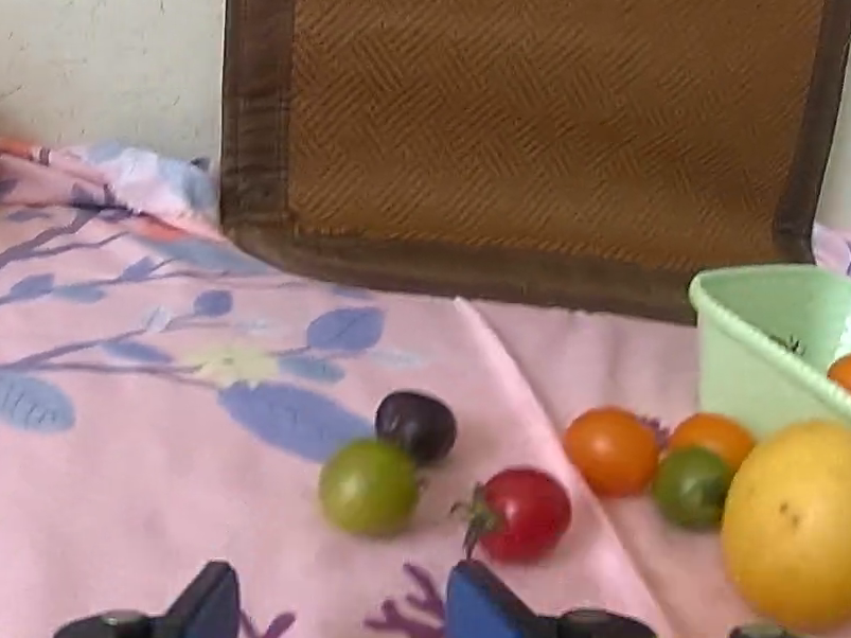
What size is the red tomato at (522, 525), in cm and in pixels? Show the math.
Actual size: about 2.8 cm
Edges: (522, 466), (522, 565)
Size in the image = 565 - 466 = 99 px
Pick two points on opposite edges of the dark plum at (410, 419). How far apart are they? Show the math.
Actual size: about 2.7 cm
Edges: (383, 399), (451, 449)
Size in the image = sqrt((451 - 383)^2 + (449 - 399)^2) = 84 px
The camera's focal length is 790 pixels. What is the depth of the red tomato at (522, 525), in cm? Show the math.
Depth = focal length * actual size / size in the image = 790 * 2.8 / 99 = 22.3 cm
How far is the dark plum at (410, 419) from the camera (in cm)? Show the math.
Depth = focal length * actual size / size in the image = 790 * 2.7 / 84 = 25.4 cm
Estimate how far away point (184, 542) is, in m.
0.209
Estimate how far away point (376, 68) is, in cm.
40.1
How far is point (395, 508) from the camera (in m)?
0.216
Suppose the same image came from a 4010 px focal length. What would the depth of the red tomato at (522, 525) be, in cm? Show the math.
Depth = focal length * actual size / size in the image = 4010 * 2.8 / 99 = 113.4 cm
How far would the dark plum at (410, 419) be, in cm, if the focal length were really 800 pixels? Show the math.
Depth = focal length * actual size / size in the image = 800 * 2.7 / 84 = 25.7 cm
